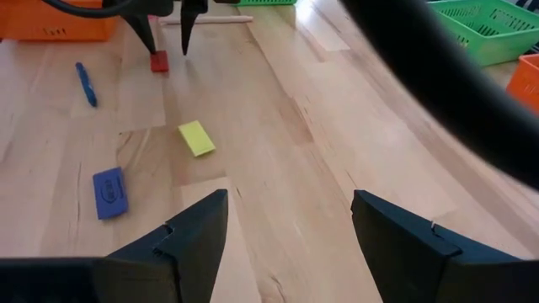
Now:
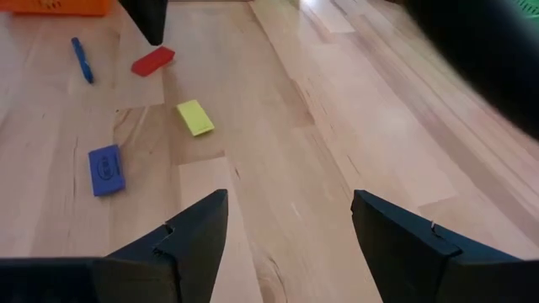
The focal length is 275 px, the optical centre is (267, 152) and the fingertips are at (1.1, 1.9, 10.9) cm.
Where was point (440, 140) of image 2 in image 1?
[437, 155]
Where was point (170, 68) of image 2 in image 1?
[171, 90]
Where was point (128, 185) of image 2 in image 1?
[131, 207]
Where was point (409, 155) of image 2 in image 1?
[407, 170]
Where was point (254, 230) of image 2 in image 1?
[256, 249]
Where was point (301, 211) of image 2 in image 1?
[302, 230]
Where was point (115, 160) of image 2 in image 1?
[118, 183]
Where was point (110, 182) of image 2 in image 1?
[114, 204]
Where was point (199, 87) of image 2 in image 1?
[200, 108]
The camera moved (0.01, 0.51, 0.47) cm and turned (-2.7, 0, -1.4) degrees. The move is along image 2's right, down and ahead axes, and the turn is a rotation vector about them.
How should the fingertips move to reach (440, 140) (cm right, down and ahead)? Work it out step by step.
Same point in image 1: (437, 155)
Lens distortion: small
With the camera's turn undone = (437, 155) rotated by (2.7, 0, 1.4) degrees = (437, 146)
Parallax in y = 146 - 140 = 6 px, too small to triangulate
Estimated depth: about 27.0 cm
Right of the camera: about 17.2 cm
Down from the camera: about -1.2 cm
Offset = (right, down, depth) - fingertips = (17.2, -1.2, 27.0) - (1.1, 1.9, 10.9) = (16.1, -3.1, 16.1) cm
Between the fingers? no
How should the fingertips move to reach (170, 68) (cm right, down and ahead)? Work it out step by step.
Same point in image 1: (171, 90)
Lens distortion: small
With the camera's turn undone = (171, 90) rotated by (2.7, 0, 1.4) degrees = (172, 74)
Parallax in y = 74 - 68 = 6 px, too small to triangulate
Estimated depth: about 30.7 cm
Right of the camera = (x - centre x) * depth / focal length = (170 - 267) * 30.7 / 275 = -10.8 cm
Down from the camera = (y - centre y) * depth / focal length = (68 - 152) * 30.7 / 275 = -9.4 cm
Offset = (right, down, depth) - fingertips = (-10.8, -9.4, 30.7) - (1.1, 1.9, 10.9) = (-11.9, -11.3, 19.8) cm
Between the fingers? no
